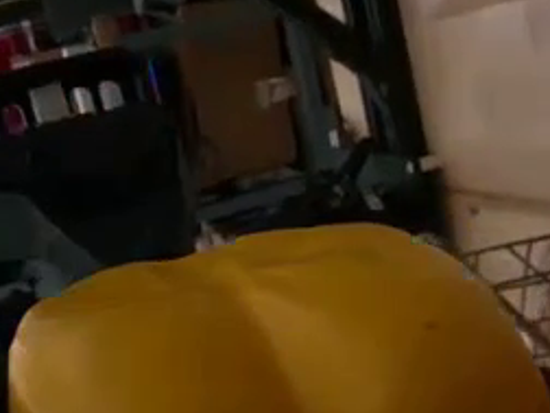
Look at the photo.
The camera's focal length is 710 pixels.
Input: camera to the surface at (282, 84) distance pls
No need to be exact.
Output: 244 centimetres
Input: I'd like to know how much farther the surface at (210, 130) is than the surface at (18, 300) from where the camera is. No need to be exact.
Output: 217 centimetres
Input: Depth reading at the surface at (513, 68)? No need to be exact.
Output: 49 centimetres
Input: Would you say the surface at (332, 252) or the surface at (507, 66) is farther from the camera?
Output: The surface at (507, 66)
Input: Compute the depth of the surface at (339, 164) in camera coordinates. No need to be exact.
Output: 79 centimetres
